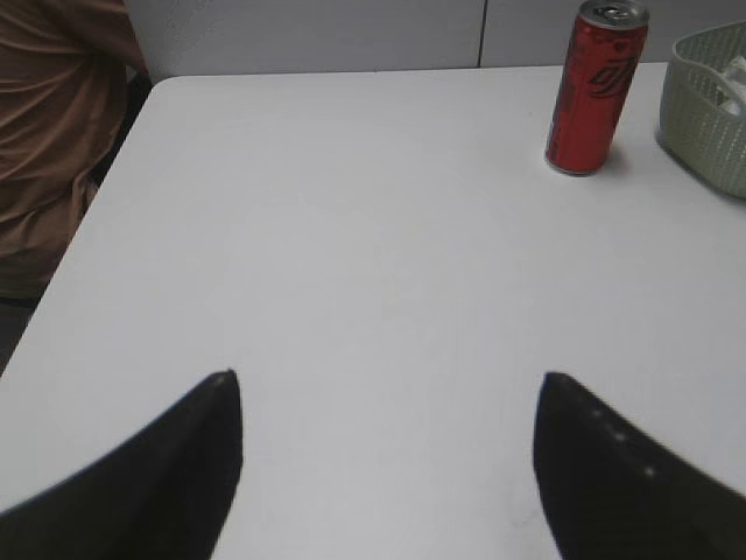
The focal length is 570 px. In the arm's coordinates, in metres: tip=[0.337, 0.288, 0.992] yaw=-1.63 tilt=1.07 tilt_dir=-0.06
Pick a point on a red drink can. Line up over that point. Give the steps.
Red drink can: pixel (610, 32)
Spot straight below the gripper: below the picture
Offset right in the picture ≈ 0.171 m
Offset up in the picture ≈ 0.363 m
Picture right, in the arm's axes = (cos(yaw), sin(yaw)) = (cos(-1.63), sin(-1.63)) = (-0.059, -0.998)
Picture up, in the arm's axes = (-sin(yaw), cos(yaw)) = (0.998, -0.059)
Move = offset right × picture right + offset up × picture up = 0.171 × (-0.059, -0.998) + 0.363 × (0.998, -0.059) = (0.352, -0.192) m
Goal = tip + move = (0.337, 0.288) + (0.352, -0.192) = (0.689, 0.096) m
Length of the move = √(0.352² + (-0.192)²) = 0.401 m
Lined up already (within 0.02 m)? 0.401 ≥ 0.02, so no
